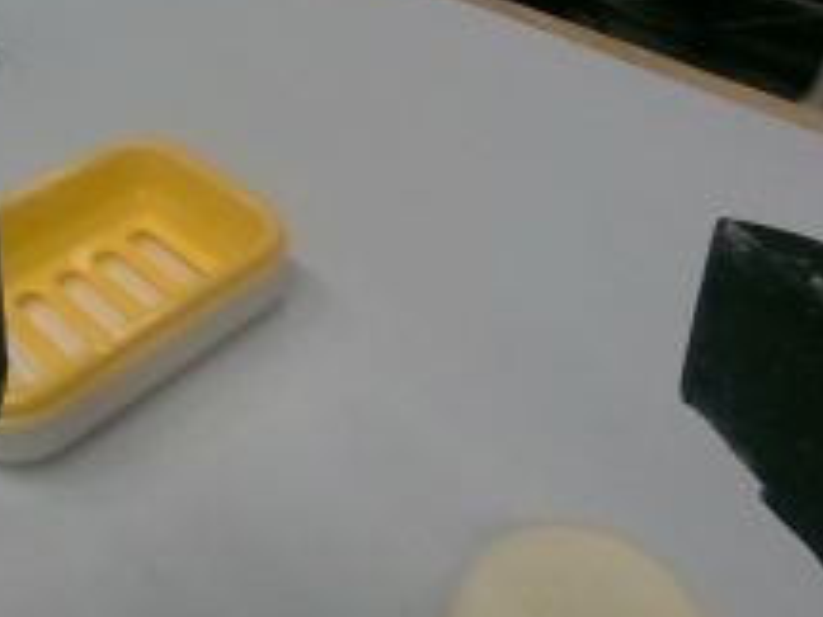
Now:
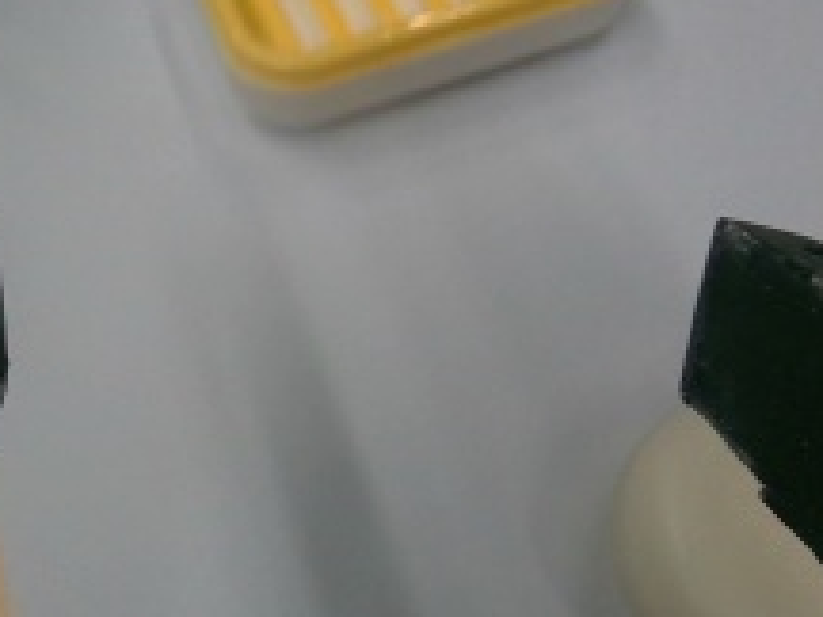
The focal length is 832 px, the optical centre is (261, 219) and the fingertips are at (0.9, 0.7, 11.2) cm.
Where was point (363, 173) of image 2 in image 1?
[118, 481]
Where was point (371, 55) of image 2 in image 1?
[93, 369]
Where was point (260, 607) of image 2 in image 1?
out of view
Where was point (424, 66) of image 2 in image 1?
[142, 368]
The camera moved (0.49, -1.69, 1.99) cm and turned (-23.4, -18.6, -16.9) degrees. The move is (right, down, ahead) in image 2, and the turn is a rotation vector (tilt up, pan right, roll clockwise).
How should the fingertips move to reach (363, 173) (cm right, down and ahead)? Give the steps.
In image 1: (118, 481)
Lens distortion: small
Corrected for the turn = (118, 481) rotated by (23.4, 18.6, 16.9) degrees = (373, 123)
Disparity in y = 123 - 173 = -50 px
Pixels from centre = 123 - 219 = -96 px
Depth = (focal length * move down - pixels from centre * move ahead) / disparity = (832 * (-1.69) - (-96) * 1.99) / (-50) = (-1406.08 - (-191.04)) / (-50) = -1215.04 / (-50) = 24.3 cm
Right of the camera = (x - centre x) * depth / focal length = (363 - 261) * 24.3 / 832 = 3.0 cm
Down from the camera = (y - centre y) * depth / focal length = (173 - 219) * 24.3 / 832 = -1.3 cm
Offset = (right, down, depth) - fingertips = (3.0, -1.3, 24.3) - (0.9, 0.7, 11.2) = (2.1, -2.0, 13.1) cm
Between the fingers? no
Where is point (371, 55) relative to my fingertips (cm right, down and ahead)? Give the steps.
In image 1: (93, 369)
Lens distortion: small
Corrected for the turn = (93, 369) rotated by (23.4, 18.6, 16.9) degrees = (380, 11)
Disparity in y = 11 - 55 = -44 px
Pixels from centre = 11 - 219 = -208 px
Depth = (focal length * move down - pixels from centre * move ahead) / disparity = (832 * (-1.69) - (-208) * 1.99) / (-44) = (-1406.08 - (-413.92)) / (-44) = -992.16 / (-44) = 22.5 cm
Right of the camera = (x - centre x) * depth / focal length = (371 - 261) * 22.5 / 832 = 3.0 cm
Down from the camera = (y - centre y) * depth / focal length = (55 - 219) * 22.5 / 832 = -4.4 cm
Offset = (right, down, depth) - fingertips = (3.0, -4.4, 22.5) - (0.9, 0.7, 11.2) = (2.1, -5.1, 11.3) cm
Between the fingers? no
